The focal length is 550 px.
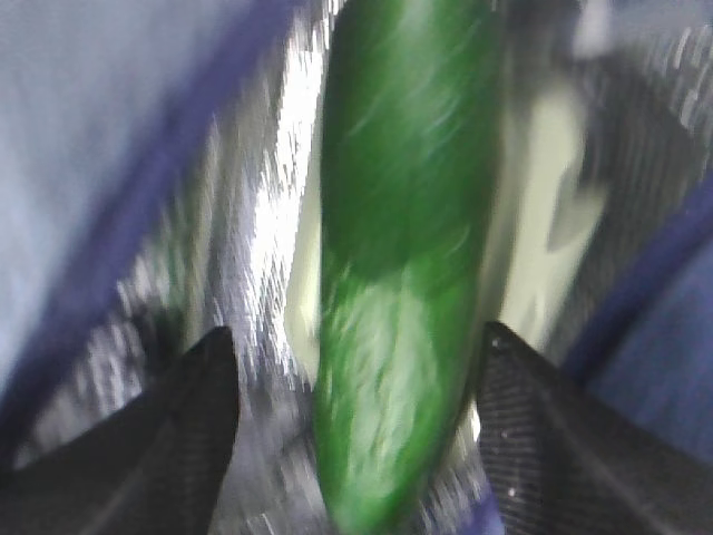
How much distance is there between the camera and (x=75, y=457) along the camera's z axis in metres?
0.071

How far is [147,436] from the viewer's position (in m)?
0.077

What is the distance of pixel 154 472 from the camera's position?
0.076 m

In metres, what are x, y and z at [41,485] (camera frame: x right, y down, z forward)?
(-0.037, 0.028, 0.065)

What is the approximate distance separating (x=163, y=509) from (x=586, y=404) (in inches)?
2.58

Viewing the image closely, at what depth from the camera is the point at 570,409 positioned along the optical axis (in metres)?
0.083

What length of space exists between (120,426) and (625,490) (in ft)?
0.220

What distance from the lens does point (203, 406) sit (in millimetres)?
99

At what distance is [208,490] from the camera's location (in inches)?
4.06

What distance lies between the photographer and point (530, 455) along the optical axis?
0.091m

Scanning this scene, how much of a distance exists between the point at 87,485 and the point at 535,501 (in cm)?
6.6

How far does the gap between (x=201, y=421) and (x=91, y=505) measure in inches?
1.45

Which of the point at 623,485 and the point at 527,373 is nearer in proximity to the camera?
the point at 623,485

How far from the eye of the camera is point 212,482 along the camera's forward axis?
0.345 feet

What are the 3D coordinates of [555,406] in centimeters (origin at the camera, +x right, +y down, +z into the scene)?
(3.0, 2.4, 8.5)

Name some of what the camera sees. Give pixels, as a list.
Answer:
- cucumber [407,223]
- pale green lunch box lid [546,223]
